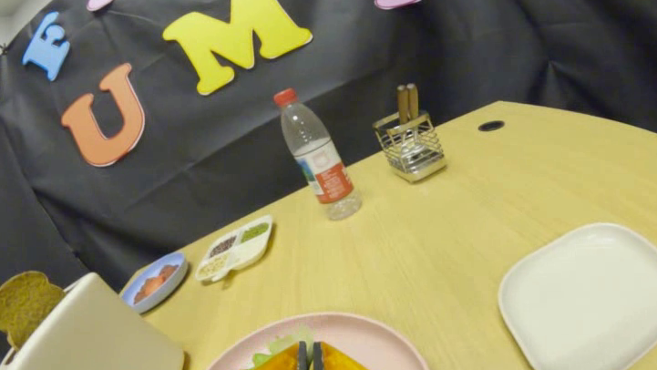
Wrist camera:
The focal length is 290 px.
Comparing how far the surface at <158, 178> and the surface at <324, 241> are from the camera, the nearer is the surface at <324, 241>.
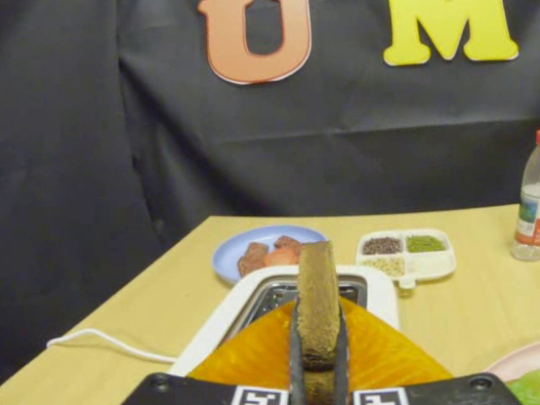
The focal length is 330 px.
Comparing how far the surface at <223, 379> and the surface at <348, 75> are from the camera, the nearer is the surface at <223, 379>.
